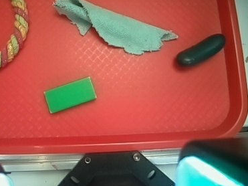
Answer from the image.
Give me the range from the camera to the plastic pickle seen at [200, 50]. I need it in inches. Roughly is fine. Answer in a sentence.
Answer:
From the viewpoint of this photo, the plastic pickle seen at [200, 50] is 11 in away.
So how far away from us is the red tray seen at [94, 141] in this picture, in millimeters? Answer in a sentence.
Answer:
Along the camera's viewing axis, the red tray seen at [94, 141] is 277 mm out.
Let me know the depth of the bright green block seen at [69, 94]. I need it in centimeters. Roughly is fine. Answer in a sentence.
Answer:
From the lens, the bright green block seen at [69, 94] is about 28 cm away.
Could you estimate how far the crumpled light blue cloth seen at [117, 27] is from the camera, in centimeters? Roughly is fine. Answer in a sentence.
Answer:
The depth of the crumpled light blue cloth seen at [117, 27] is 29 cm.
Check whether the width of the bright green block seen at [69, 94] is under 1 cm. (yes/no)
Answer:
no
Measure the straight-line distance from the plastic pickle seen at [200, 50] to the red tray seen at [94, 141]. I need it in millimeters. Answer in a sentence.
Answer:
From the plastic pickle seen at [200, 50] to the red tray seen at [94, 141] it is 181 mm.
